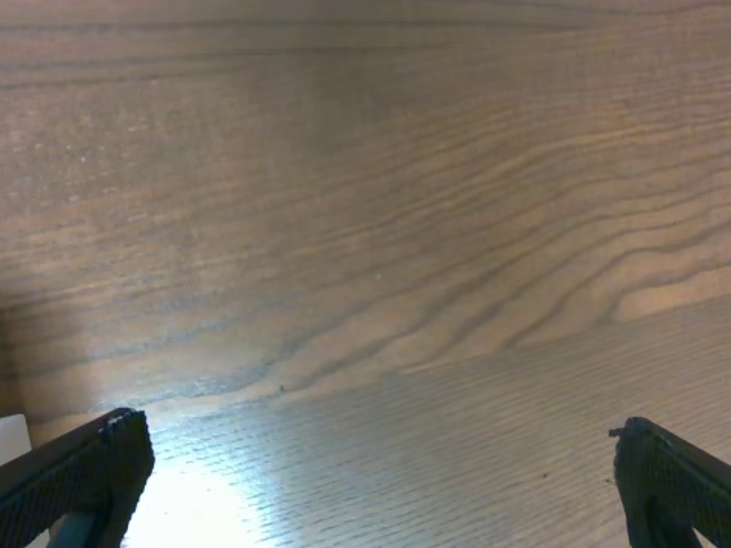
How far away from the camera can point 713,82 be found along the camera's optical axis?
332 millimetres

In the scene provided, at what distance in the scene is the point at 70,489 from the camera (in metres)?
0.08

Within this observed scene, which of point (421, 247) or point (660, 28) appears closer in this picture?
point (421, 247)

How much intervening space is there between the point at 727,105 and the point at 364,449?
33.9cm

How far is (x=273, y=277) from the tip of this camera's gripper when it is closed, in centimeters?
19.9

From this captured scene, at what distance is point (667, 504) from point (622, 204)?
0.28m

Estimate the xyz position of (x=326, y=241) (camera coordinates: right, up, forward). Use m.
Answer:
(-0.022, 0.019, 0.289)

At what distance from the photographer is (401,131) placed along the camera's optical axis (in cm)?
29.5

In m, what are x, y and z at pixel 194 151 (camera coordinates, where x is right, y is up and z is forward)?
(-0.095, 0.068, 0.276)

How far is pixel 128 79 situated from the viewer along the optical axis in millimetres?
269

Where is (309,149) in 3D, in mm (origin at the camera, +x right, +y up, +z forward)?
(-32, 72, 286)

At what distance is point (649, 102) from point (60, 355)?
15.43 inches

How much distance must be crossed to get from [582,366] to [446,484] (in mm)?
116

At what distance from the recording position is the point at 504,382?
1.015 ft

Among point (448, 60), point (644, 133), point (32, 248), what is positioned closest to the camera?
point (32, 248)

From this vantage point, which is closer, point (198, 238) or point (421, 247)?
point (198, 238)

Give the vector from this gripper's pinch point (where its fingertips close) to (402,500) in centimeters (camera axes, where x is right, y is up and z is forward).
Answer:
(2.1, -10.3, 20.4)

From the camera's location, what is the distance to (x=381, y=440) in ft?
0.97

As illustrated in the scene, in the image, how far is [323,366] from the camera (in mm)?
290

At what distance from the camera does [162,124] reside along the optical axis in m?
0.27

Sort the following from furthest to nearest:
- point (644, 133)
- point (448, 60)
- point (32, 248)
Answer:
point (644, 133) → point (448, 60) → point (32, 248)

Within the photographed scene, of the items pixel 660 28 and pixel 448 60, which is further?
pixel 660 28

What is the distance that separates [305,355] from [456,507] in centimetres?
13.5

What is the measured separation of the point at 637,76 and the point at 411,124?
161 millimetres

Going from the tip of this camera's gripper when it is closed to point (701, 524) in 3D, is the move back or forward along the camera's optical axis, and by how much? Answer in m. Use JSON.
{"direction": "back", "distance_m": 0.025}

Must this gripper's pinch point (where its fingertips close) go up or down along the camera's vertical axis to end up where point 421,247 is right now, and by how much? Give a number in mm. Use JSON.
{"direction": "up", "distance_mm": 51}

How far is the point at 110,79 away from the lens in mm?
268
